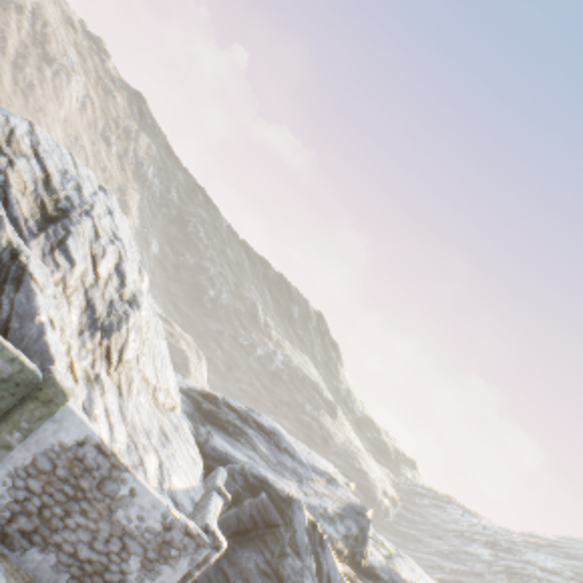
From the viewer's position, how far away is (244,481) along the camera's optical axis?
2856 cm

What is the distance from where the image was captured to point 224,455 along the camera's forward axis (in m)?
30.0

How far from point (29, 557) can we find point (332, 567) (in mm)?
15219

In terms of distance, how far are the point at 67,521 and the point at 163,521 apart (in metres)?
2.22

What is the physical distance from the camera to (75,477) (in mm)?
14262

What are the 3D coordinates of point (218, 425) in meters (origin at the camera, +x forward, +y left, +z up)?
(35.58, 4.09, -6.76)

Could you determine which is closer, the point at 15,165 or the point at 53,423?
the point at 53,423

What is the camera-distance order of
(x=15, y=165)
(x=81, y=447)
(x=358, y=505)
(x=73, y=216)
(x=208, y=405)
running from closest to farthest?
1. (x=81, y=447)
2. (x=15, y=165)
3. (x=73, y=216)
4. (x=358, y=505)
5. (x=208, y=405)

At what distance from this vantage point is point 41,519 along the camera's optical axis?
14223mm

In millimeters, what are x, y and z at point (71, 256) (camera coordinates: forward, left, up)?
(20250, 7137, 1233)

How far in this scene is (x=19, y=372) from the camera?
12891mm

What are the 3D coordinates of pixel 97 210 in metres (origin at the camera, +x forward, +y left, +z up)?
(25.05, 7.85, 3.37)

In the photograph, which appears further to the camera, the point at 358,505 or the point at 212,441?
the point at 358,505

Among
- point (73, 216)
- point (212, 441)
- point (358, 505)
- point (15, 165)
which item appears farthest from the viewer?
point (358, 505)

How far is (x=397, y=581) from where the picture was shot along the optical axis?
120 feet

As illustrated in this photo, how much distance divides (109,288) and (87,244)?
183cm

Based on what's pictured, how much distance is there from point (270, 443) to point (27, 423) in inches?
906

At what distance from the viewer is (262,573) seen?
25120 millimetres

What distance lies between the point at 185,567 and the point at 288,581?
9416 mm

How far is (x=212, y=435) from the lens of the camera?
3214 centimetres

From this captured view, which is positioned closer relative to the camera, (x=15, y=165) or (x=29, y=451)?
(x=29, y=451)

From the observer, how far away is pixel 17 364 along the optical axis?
12.8m

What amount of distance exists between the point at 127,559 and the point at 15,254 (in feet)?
24.8
